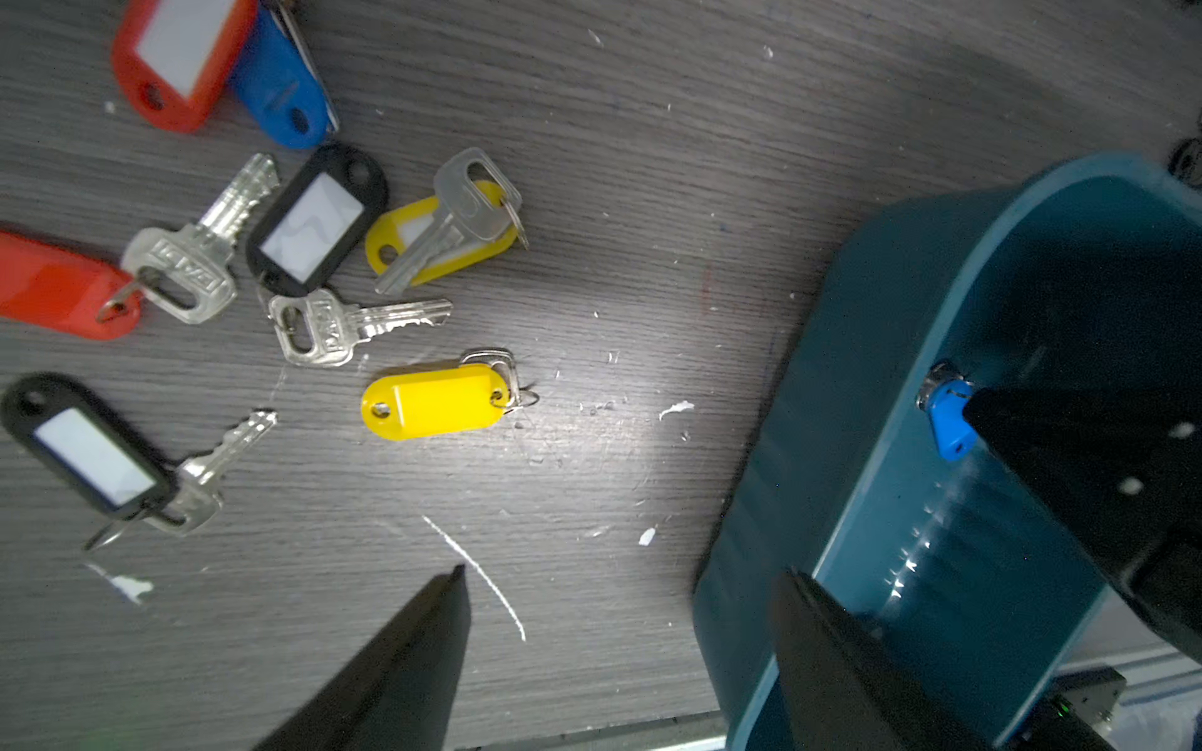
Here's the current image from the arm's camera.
Would a 4.5 cm slot accommodate the yellow-tagged key at <415, 405> widthwise? Return a boolean.
true

Measure longest side of the black-tagged key at <323, 212>. (Unit: centimetres)
4.8 cm

Quick check: how far is the bare silver key at <465, 217> from the yellow-tagged key at <415, 405> (centimetres)?
6.2 cm

What distance is the black-tagged key at <323, 212> from the camera at (centimetres)?
12.5 cm

